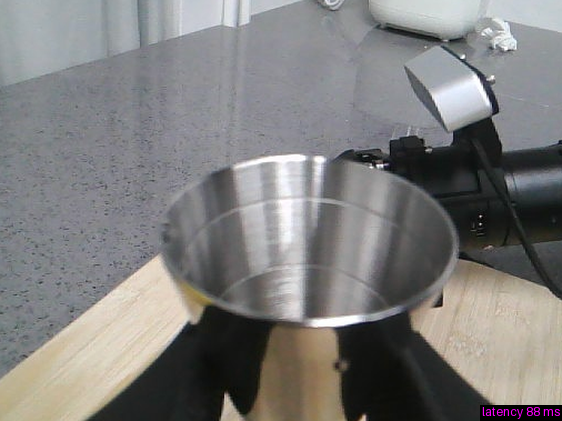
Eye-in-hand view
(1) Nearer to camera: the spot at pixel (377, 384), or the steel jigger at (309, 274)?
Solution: the spot at pixel (377, 384)
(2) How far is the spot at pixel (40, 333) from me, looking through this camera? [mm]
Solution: approx. 302 millimeters
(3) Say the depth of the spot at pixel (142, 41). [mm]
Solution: approx. 765 millimeters
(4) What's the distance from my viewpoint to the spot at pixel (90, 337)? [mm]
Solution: approx. 281 millimeters
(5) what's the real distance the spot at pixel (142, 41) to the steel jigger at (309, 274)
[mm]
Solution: approx. 723 millimeters
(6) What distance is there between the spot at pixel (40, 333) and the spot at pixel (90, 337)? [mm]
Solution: approx. 40 millimeters
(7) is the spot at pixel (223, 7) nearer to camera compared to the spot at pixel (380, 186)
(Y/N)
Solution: N
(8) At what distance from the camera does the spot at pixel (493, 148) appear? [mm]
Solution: approx. 299 millimeters
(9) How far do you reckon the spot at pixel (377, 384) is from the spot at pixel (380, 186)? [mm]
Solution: approx. 35 millimeters
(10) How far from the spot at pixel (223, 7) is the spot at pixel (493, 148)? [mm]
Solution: approx. 685 millimeters
